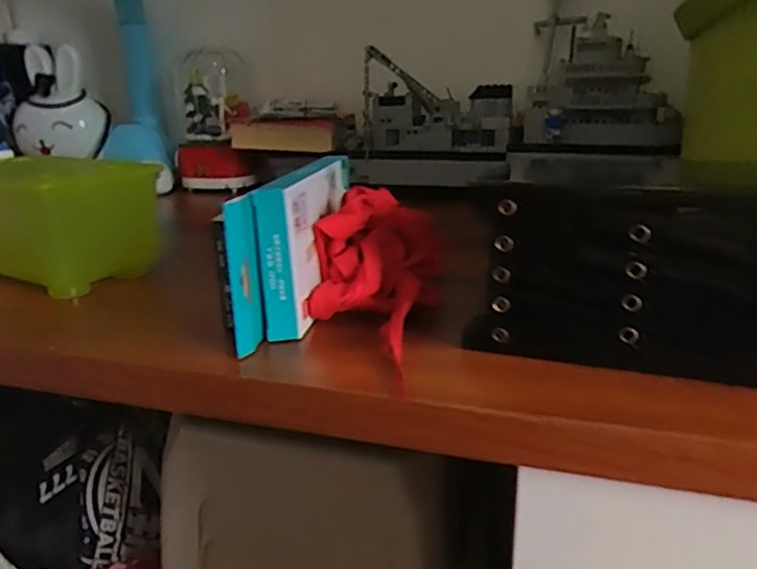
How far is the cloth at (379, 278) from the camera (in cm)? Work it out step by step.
Edges: (399, 203), (399, 389)
Actual size ≈ 10.6 cm
Apparent size = 389 - 203 = 186 px
Focal length ≈ 620 px
Distance from the camera = focal length × actual size / apparent size = 620 × 10.6 / 186 = 35.3 cm
